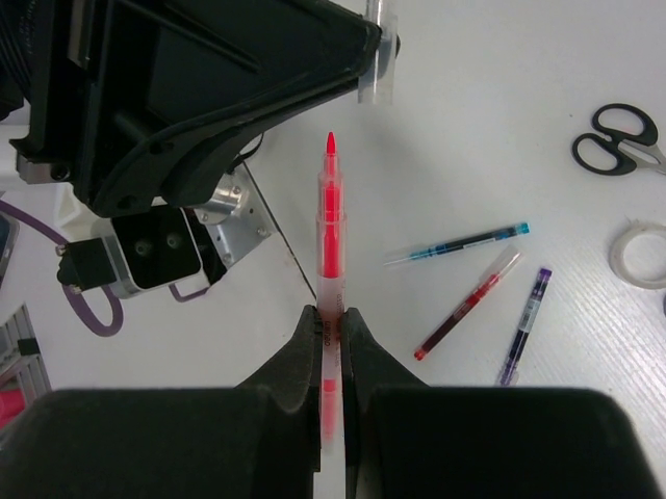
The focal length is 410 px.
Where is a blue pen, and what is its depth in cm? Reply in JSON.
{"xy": [512, 231], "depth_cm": 36.7}
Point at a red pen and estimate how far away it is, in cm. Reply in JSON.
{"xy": [331, 218], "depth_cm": 12.8}
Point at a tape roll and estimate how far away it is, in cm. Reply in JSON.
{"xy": [639, 229], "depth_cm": 33.0}
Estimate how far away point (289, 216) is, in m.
0.480
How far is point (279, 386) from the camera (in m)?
0.079
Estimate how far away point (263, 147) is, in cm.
50.2
